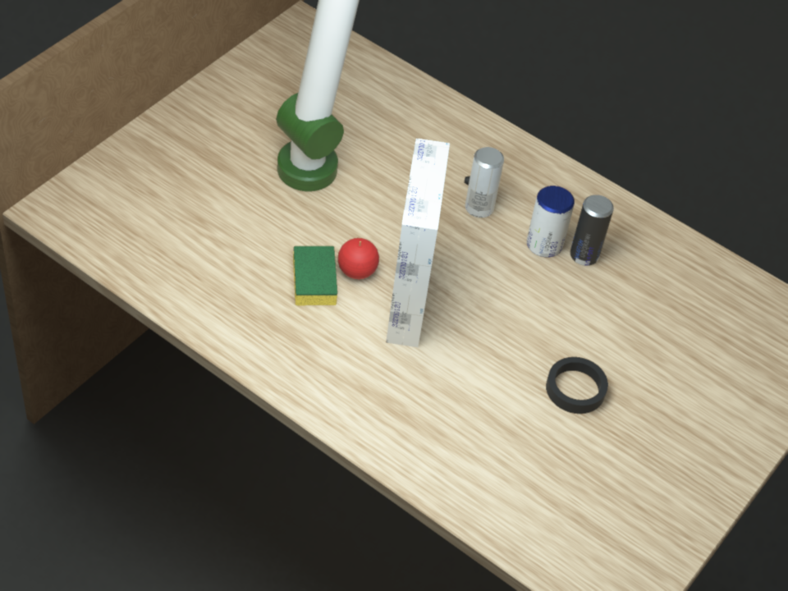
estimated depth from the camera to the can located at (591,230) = 2.5 m
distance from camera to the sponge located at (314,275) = 2.5 m
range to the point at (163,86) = 2.8 m
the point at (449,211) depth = 2.7 m
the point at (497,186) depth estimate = 2.6 m
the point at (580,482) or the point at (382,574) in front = The point at (580,482)
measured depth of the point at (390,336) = 2.4 m
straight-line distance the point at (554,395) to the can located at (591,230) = 0.3 m
